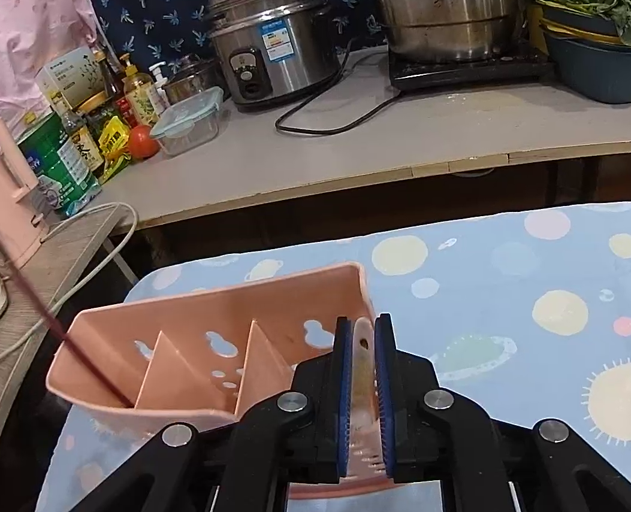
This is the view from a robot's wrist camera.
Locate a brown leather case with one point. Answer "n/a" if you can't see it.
n/a
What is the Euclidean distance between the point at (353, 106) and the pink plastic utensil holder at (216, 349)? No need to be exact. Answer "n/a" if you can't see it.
about 506 mm
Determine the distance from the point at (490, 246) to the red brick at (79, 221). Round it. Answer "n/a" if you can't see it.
n/a
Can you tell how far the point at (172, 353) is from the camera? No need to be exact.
about 205 mm
